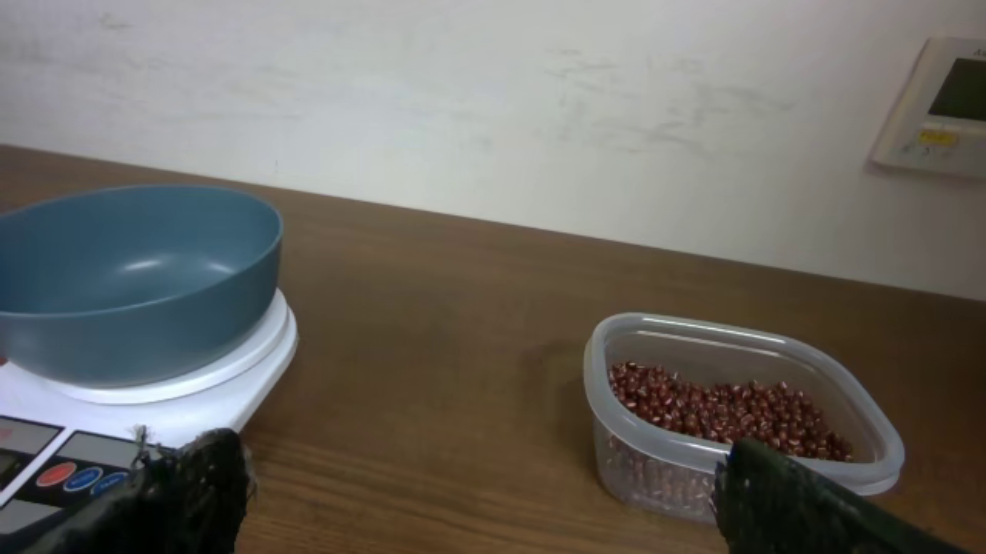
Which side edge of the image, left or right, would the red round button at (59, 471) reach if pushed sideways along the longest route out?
right
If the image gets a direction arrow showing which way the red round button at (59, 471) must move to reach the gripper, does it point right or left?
right
